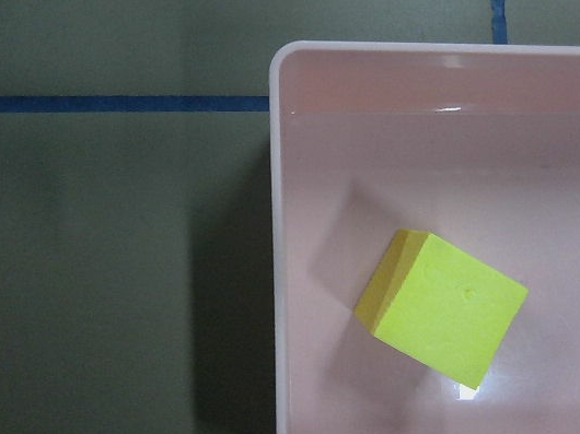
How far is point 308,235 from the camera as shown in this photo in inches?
12.63

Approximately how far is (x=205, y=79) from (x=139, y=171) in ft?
0.231

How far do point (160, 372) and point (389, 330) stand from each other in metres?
0.145

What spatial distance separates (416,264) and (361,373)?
0.096m

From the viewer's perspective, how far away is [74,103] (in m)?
0.313

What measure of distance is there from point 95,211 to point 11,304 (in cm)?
7.4

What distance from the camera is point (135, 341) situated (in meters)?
0.316

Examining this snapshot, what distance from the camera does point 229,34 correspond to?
12.59 inches

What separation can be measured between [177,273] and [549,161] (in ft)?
0.827

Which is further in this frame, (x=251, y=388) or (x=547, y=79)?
(x=251, y=388)

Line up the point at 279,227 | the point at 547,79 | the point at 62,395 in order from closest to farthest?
the point at 279,227 → the point at 547,79 → the point at 62,395

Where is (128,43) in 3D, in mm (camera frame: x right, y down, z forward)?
(-100, -108, 316)

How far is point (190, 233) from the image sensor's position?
318mm

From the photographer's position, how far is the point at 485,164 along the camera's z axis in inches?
12.94

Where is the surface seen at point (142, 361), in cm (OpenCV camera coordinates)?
(-9.0, 8.8, 31.6)

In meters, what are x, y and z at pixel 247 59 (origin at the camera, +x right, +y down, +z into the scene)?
(-0.027, -0.100, 0.320)

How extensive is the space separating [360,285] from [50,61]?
236 millimetres

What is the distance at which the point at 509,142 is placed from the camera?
0.330m

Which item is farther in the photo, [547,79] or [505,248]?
[505,248]

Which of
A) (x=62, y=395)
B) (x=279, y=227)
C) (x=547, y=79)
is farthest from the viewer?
(x=62, y=395)

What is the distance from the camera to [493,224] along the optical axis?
32.9 centimetres

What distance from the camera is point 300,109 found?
314 millimetres
